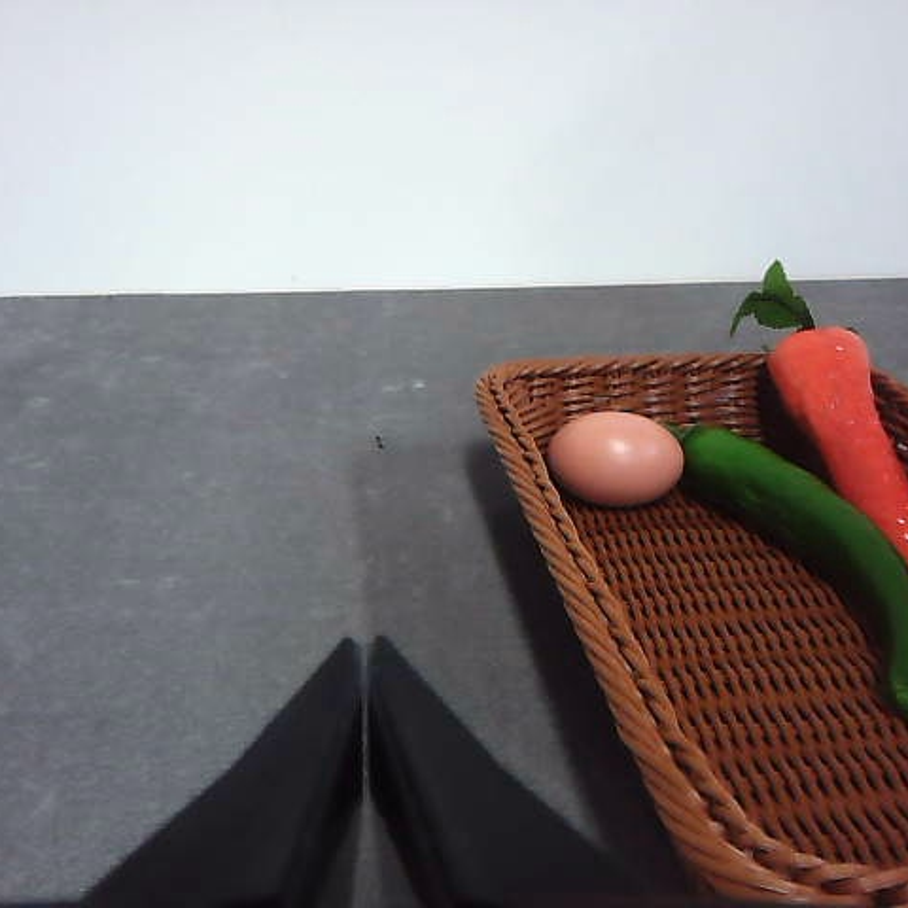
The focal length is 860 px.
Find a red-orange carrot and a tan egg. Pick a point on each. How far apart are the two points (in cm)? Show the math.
Red-orange carrot: pixel (820, 364), depth ~ 38.9 cm
Tan egg: pixel (613, 458), depth ~ 38.2 cm
Offset in the image plane ~ 10.3 cm
Depth offset = 38.9 - 38.2 = 0.7 cm
Total distance = sqrt(offset in the image plane**2 + depth offset**2) = sqrt(10.3**2 + 0.7**2) = 10.3 cm
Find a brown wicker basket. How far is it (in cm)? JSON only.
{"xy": [795, 793], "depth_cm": 26.0}
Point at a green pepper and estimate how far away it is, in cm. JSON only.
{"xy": [733, 471], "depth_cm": 37.9}
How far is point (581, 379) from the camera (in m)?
0.425
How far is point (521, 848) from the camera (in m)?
0.072
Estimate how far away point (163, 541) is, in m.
0.406
